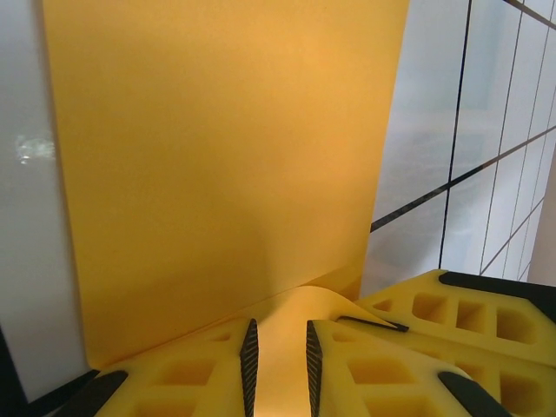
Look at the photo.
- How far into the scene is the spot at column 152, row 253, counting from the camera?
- ~71 mm
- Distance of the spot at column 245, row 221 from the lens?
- ~87 mm
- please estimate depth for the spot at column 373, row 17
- ~109 mm
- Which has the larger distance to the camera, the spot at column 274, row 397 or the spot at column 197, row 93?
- The spot at column 274, row 397
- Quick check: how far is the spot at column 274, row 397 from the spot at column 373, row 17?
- ~125 mm
